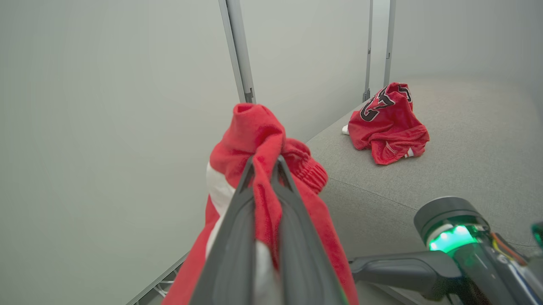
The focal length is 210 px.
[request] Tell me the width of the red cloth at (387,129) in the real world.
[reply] 14.7 centimetres
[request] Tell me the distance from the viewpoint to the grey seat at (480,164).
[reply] 39.6 centimetres
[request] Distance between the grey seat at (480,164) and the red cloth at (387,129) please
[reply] 18.4 centimetres
